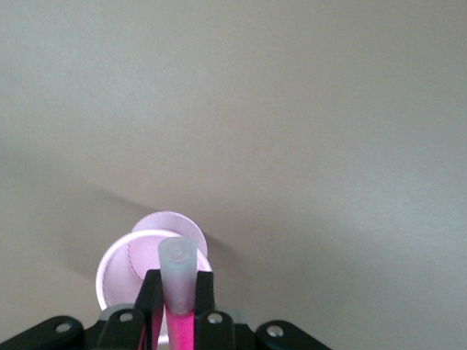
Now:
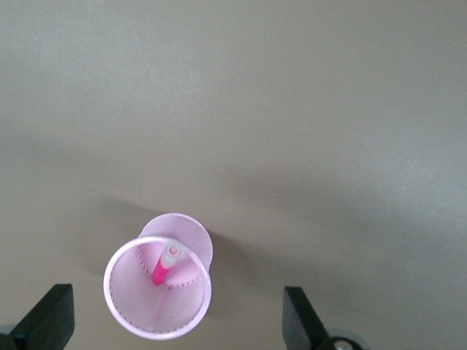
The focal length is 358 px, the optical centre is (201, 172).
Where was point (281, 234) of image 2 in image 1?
[277, 241]
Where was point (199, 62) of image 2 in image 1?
[212, 58]
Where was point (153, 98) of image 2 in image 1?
[160, 89]
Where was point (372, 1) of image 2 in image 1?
[384, 20]
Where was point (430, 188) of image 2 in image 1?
[424, 207]
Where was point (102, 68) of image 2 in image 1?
[110, 52]
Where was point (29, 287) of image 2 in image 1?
[1, 280]
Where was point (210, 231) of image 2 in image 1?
[206, 234]
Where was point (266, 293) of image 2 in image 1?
[256, 302]
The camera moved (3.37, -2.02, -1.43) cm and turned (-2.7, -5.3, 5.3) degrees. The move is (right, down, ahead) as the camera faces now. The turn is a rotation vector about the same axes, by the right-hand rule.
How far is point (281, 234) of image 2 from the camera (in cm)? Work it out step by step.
Match in image 1: (277, 241)
Lens distortion: small
With the camera's turn undone = (277, 241) rotated by (2.7, 5.3, -5.3) degrees = (317, 216)
Disparity in x = 317 - 281 = 36 px
Pixels from centre = 317 - 201 = 116 px
Depth = (focal length × move right - pixels from centre × move ahead) / disparity = (358 × 3.37 - 116 × (-1.43)) / 36 = (1206.46 - (-165.88)) / 36 = 1372.34 / 36 = 38.1 cm
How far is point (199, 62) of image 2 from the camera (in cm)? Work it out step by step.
Match in image 1: (212, 58)
Lens distortion: small
With the camera's turn undone = (212, 58) rotated by (2.7, 5.3, -5.3) degrees = (234, 36)
Disparity in x = 234 - 199 = 35 px
Pixels from centre = 234 - 201 = 33 px
Depth = (focal length × move right - pixels from centre × move ahead) / disparity = (358 × 3.37 - 33 × (-1.43)) / 35 = (1206.46 - (-47.19)) / 35 = 1253.65 / 35 = 35.8 cm
